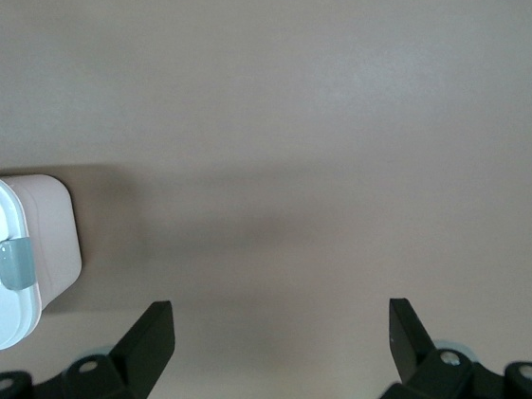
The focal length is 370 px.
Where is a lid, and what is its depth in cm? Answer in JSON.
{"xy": [20, 294], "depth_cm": 47.2}
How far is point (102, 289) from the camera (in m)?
0.632
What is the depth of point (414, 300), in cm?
61.1
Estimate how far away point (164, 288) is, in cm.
62.8
